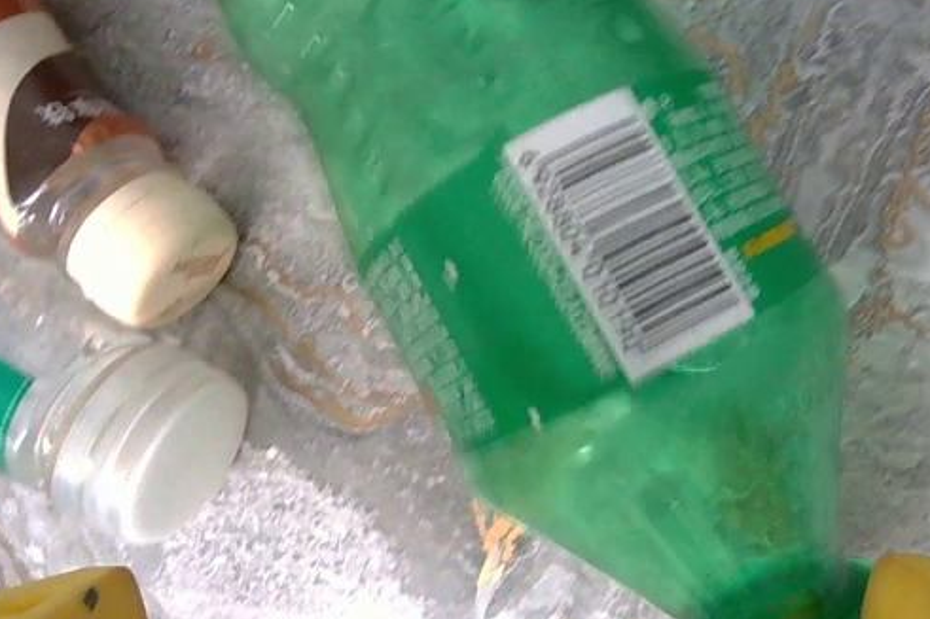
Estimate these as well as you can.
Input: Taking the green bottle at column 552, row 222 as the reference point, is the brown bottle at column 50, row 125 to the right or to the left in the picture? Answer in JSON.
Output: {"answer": "left"}
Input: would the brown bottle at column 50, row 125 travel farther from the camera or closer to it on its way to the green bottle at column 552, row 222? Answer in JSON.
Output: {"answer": "closer"}
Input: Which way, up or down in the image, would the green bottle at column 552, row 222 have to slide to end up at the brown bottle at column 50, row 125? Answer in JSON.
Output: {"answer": "up"}
